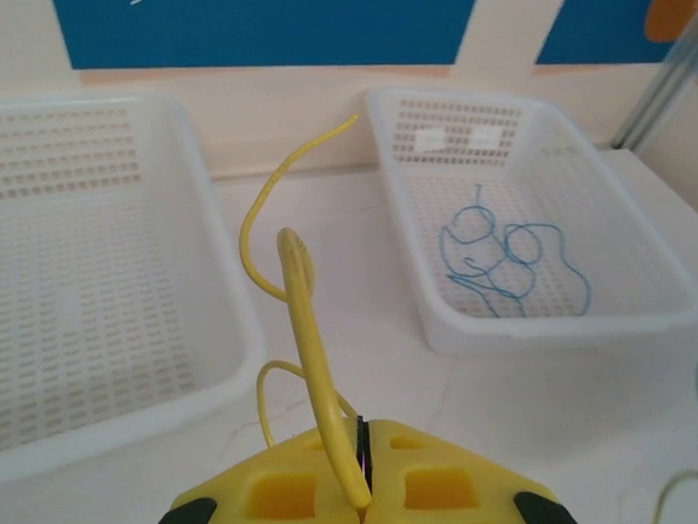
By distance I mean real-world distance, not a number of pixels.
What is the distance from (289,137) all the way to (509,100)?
280 mm

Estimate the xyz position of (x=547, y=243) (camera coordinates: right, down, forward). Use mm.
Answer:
(239, -23, 570)

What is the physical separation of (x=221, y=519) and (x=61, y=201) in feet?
1.69

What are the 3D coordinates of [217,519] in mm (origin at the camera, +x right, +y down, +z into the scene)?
(-17, 33, 60)

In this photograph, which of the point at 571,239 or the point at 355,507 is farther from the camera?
the point at 571,239

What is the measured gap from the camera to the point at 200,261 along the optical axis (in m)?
0.39

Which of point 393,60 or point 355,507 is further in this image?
point 393,60

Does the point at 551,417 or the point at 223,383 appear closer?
the point at 223,383

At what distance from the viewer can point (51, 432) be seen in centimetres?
34.6

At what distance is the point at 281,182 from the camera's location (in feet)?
1.90

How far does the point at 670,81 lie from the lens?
0.72 metres

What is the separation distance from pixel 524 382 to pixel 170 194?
0.38 m

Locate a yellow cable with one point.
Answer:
(309, 330)

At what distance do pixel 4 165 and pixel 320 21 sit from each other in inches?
13.23

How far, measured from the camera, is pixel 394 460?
73 millimetres

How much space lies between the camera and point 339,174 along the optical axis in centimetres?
62.3

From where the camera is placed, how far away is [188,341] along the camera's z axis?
40.9 centimetres

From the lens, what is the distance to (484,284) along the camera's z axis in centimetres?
51.2
